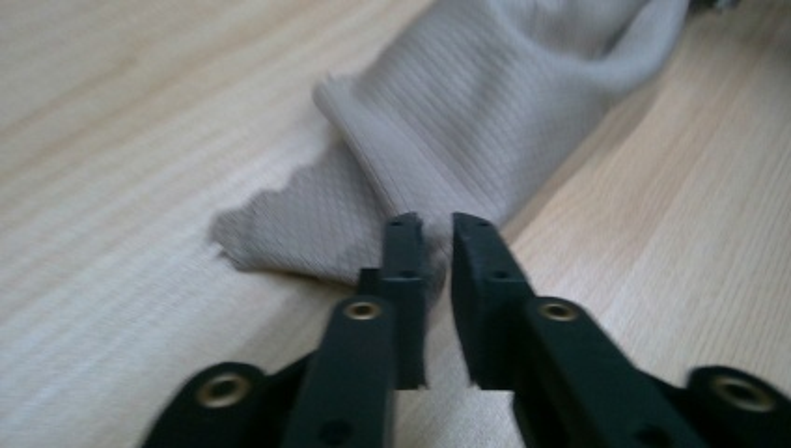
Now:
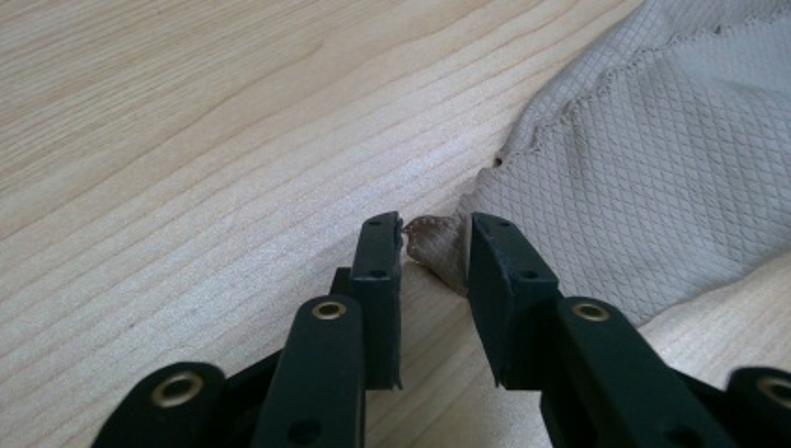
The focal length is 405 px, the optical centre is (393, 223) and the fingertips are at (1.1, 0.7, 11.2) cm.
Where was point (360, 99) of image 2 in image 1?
[179, 112]
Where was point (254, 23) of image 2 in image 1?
[52, 38]
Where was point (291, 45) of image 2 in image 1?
[98, 60]
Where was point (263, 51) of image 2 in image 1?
[65, 68]
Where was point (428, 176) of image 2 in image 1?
[250, 184]
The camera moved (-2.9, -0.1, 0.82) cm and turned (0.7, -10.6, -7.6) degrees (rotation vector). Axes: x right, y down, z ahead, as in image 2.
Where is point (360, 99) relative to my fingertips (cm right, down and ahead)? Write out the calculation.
Same point in image 1: (179, 112)
Lens distortion: small
Without the rotation = (179, 112) rotated by (-0.7, 10.6, 7.6) degrees = (282, 104)
Disparity in x = 282 − 360 = -78 px
Pixels from centre = 282 − 393 = -111 px
Depth = (focal length × move right − pixels from centre × move ahead) / disparity = (405 × (-2.9) − (-111) × 0.82) / (-78) = (-1174.5 − (-91.02)) / (-78) = -1083.48 / (-78) = 13.9 cm
Right of the camera = (x − centre x) × depth / focal length = (360 − 393) × 13.9 / 405 = -1.1 cm
Down from the camera = (y − centre y) × depth / focal length = (99 − 223) × 13.9 / 405 = -4.3 cm
From the fingertips = (right, down, depth) − fingertips = (-1.1, -4.3, 13.9) − (1.1, 0.7, 11.2) = (-2.2, -5.0, 2.7) cm
Would the fingertips close on that exact spot? no
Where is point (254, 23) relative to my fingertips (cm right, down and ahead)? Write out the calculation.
Same point in image 1: (52, 38)
Lens distortion: small
Without the rotation = (52, 38) rotated by (-0.7, 10.6, 7.6) degrees = (188, 31)
Disparity in x = 188 − 254 = -66 px
Pixels from centre = 188 − 393 = -205 px
Depth = (focal length × move right − pixels from centre × move ahead) / disparity = (405 × (-2.9) − (-205) × 0.82) / (-66) = (-1174.5 − (-168.1)) / (-66) = -1006.4 / (-66) = 15.2 cm
Right of the camera = (x − centre x) × depth / focal length = (254 − 393) × 15.2 / 405 = -5.2 cm
Down from the camera = (y − centre y) × depth / focal length = (23 − 223) × 15.2 / 405 = -7.5 cm
From the fingertips = (right, down, depth) − fingertips = (-5.2, -7.5, 15.2) − (1.1, 0.7, 11.2) = (-6.3, -8.2, 4.0) cm
Would the fingertips close on that exact spot? no
